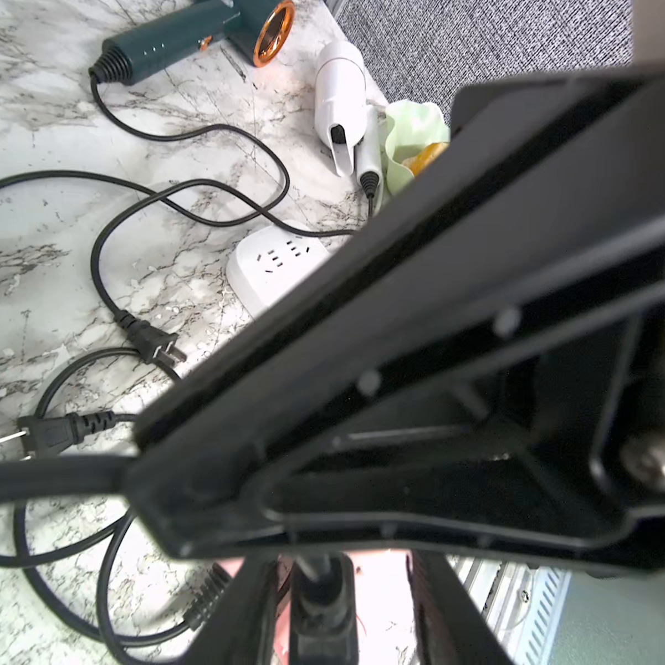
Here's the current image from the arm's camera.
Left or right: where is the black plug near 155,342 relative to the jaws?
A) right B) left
B) left
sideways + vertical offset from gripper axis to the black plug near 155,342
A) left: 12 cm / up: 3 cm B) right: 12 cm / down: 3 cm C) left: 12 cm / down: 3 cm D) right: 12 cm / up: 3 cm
C) left: 12 cm / down: 3 cm
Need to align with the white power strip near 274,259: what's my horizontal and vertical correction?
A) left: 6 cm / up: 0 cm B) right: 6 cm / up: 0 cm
A) left: 6 cm / up: 0 cm
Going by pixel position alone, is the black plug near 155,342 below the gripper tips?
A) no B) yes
A) no
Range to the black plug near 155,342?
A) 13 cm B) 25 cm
B) 25 cm
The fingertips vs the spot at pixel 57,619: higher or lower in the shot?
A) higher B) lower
A) higher
